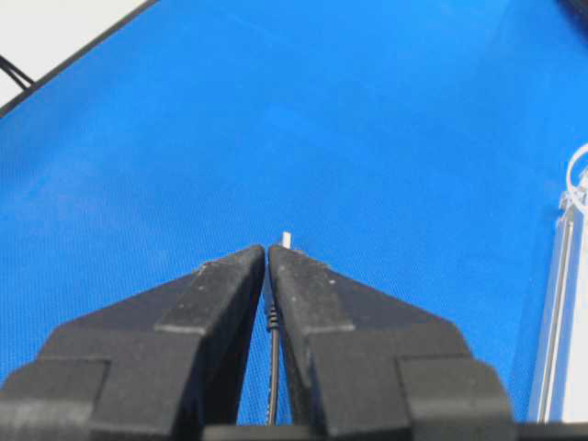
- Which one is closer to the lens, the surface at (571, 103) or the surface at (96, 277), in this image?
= surface at (96, 277)
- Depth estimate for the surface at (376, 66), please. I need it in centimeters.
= 37.9
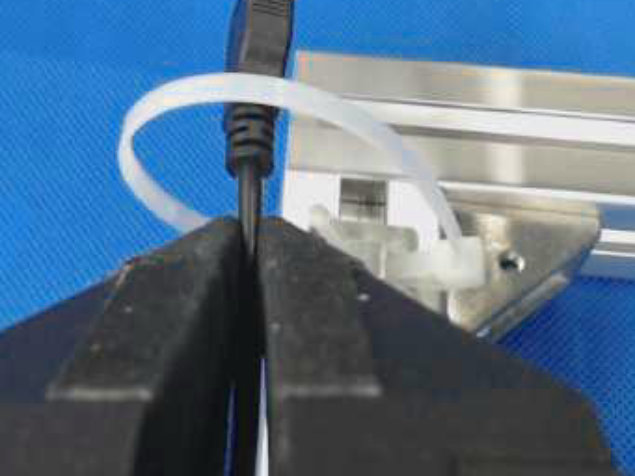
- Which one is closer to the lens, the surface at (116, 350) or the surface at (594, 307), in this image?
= surface at (116, 350)
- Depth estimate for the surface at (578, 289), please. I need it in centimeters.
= 22.8
